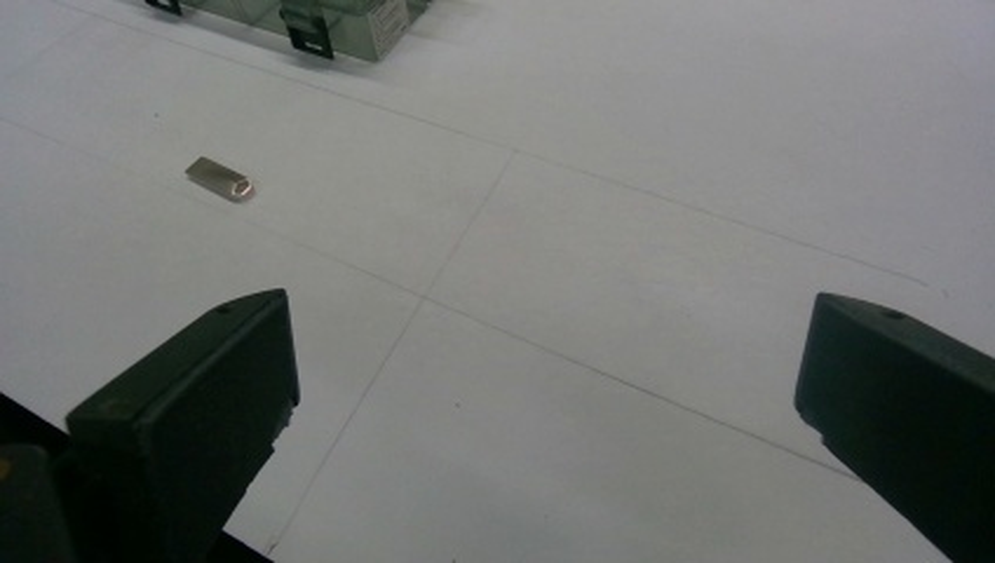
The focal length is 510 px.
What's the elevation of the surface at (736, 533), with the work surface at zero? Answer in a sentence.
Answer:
Its height is 0 mm.
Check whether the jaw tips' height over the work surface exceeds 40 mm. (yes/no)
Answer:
yes
